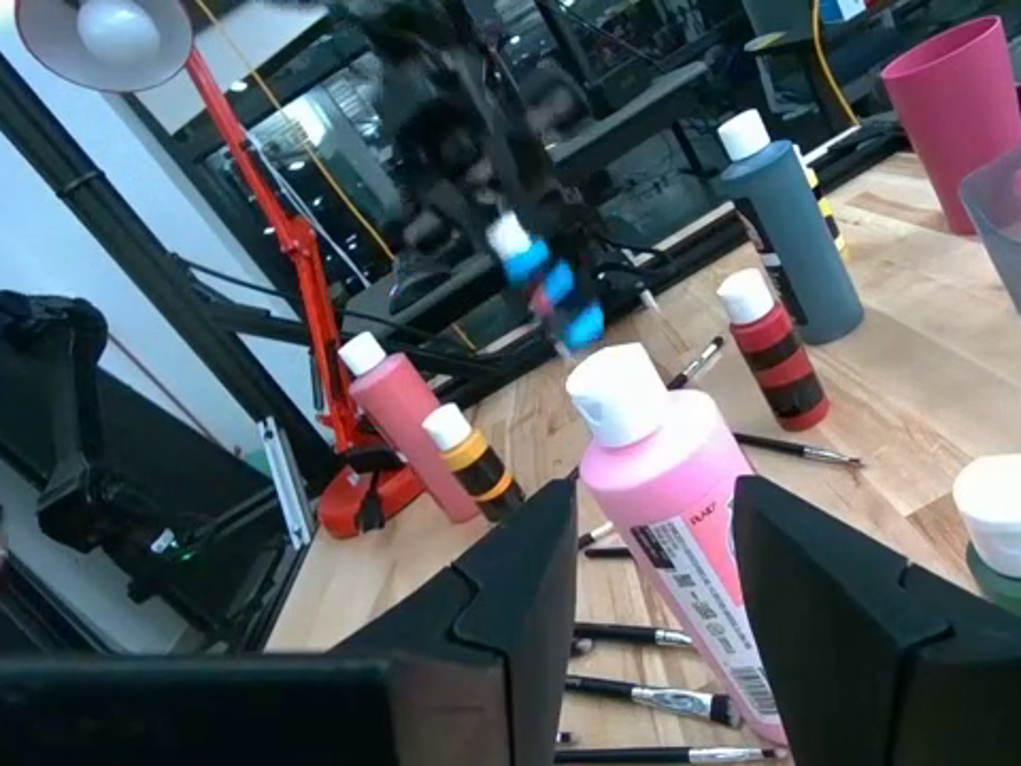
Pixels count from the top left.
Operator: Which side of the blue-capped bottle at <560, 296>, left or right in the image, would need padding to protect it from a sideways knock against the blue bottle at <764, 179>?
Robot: Right.
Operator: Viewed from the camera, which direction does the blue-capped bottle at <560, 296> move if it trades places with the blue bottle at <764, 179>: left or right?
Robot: Right.
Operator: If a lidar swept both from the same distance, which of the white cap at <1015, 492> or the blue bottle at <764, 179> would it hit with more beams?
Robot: The blue bottle.
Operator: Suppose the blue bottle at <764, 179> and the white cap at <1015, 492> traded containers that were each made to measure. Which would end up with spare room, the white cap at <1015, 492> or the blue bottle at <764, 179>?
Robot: The white cap.
